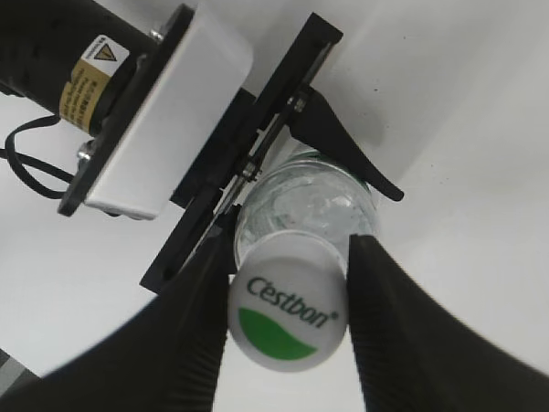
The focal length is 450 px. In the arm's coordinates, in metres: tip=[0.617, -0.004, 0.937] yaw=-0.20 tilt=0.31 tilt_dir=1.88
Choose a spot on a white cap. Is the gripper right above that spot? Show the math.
White cap: at (288, 319)
Where the gripper would land: (290, 269)
Error right in the picture ≈ 0.003 m
Error up in the picture ≈ -0.003 m
Picture right, in the arm's axes = (cos(yaw), sin(yaw)) = (cos(-0.20), sin(-0.20)) = (0.980, -0.199)
Picture up, in the arm's axes = (-sin(yaw), cos(yaw)) = (0.199, 0.980)
Move = error right * picture right + error up * picture up = 0.003 * (0.980, -0.199) + (-0.003) * (0.199, 0.980) = (0.002, -0.004) m
Target = tip + move = (0.617, -0.004) + (0.002, -0.004) = (0.619, -0.008) m
Length of the move = sqrt(0.002^2 + (-0.004)^2) = 0.004 m
Lined up (within 0.02 m)? 0.004 < 0.02, so yes
